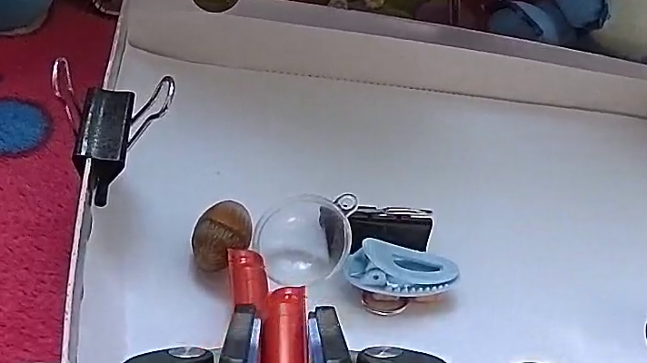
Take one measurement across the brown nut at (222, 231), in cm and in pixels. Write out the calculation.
True size ≈ 2.2 cm
Endpoints: (194, 259), (247, 209)
Size in pixels = √((247 - 194)² + (259 - 209)²) = 73 px
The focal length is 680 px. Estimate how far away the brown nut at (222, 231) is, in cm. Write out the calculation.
Distance = focal length · true size / size in pixels = 680 · 2.2 / 73 = 20.5 cm
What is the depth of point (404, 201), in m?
0.252
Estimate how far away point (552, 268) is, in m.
0.243
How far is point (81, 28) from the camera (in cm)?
29.8
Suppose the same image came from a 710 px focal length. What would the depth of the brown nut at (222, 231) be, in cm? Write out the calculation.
Distance = focal length · true size / size in pixels = 710 · 2.2 / 73 = 21.4 cm
